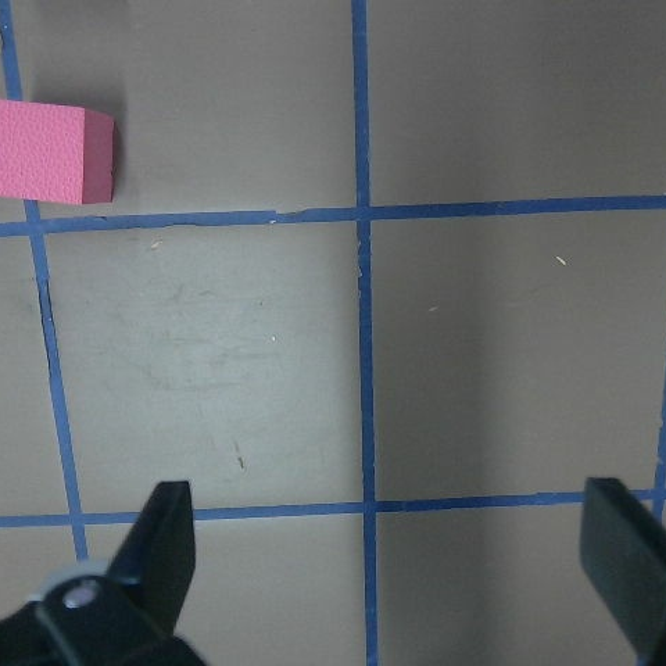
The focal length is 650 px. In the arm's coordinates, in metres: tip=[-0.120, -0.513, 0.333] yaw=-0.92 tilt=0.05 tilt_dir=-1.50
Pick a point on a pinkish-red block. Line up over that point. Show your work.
Pinkish-red block: pixel (49, 151)
Going straight down, the gripper lands at: (348, 279)
Gap right in the picture ≈ -0.188 m
Gap up in the picture ≈ 0.093 m
Picture right, in the arm's axes = (cos(yaw), sin(yaw)) = (cos(-0.92), sin(-0.92)) = (0.606, -0.796)
Picture up, in the arm's axes = (-sin(yaw), cos(yaw)) = (0.796, 0.606)
Move = gap right · picture right + gap up · picture up = -0.188 · (0.606, -0.796) + 0.093 · (0.796, 0.606) = (-0.040, 0.206) m
New position = tip + move = (-0.120, -0.513) + (-0.040, 0.206) = (-0.160, -0.307) m
Distance to move = √((-0.040)² + 0.206²) = 0.210 m
Lined up to begin with (within 0.02 m)? 0.210 ≥ 0.02, so no
